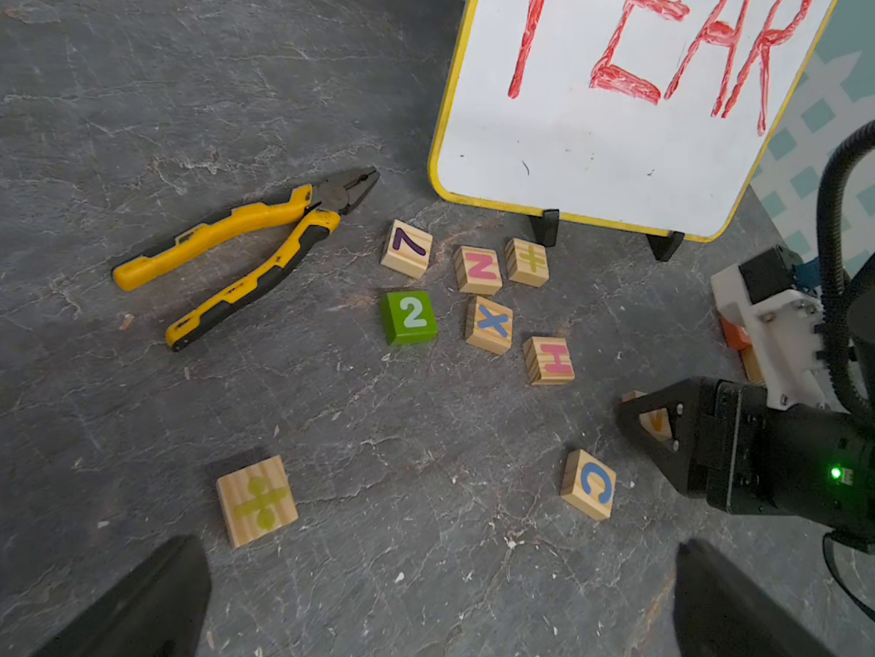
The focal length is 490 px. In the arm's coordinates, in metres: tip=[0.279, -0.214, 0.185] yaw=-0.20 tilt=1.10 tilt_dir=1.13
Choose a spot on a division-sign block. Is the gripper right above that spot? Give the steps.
Division-sign block: at (408, 241)
Spot straight below the gripper: (276, 605)
Error right in the picture ~ 0.051 m
Error up in the picture ~ 0.202 m
Picture right, in the arm's axes = (cos(yaw), sin(yaw)) = (cos(-0.20), sin(-0.20)) = (0.980, -0.199)
Picture up, in the arm's axes = (-sin(yaw), cos(yaw)) = (0.199, 0.980)
Move = error right * picture right + error up * picture up = 0.051 * (0.980, -0.199) + 0.202 * (0.199, 0.980) = (0.090, 0.188) m
Target = tip + move = (0.279, -0.214) + (0.090, 0.188) = (0.369, -0.026) m
Distance to move = sqrt(0.090**2 + 0.188**2) = 0.208 m
Lined up (within 0.02 m)? 0.208 >= 0.02, so no
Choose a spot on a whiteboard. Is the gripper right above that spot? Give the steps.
Whiteboard: at (584, 141)
Spot straight below the gripper: (276, 605)
Error right in the picture ~ 0.171 m
Error up in the picture ~ 0.292 m
Picture right, in the arm's axes = (cos(yaw), sin(yaw)) = (cos(-0.20), sin(-0.20)) = (0.980, -0.199)
Picture up, in the arm's axes = (-sin(yaw), cos(yaw)) = (0.199, 0.980)
Move = error right * picture right + error up * picture up = 0.171 * (0.980, -0.199) + 0.292 * (0.199, 0.980) = (0.226, 0.252) m
Target = tip + move = (0.279, -0.214) + (0.226, 0.252) = (0.505, 0.038) m
Distance to move = sqrt(0.226**2 + 0.252**2) = 0.338 m
Lined up (within 0.02 m)? 0.338 >= 0.02, so no
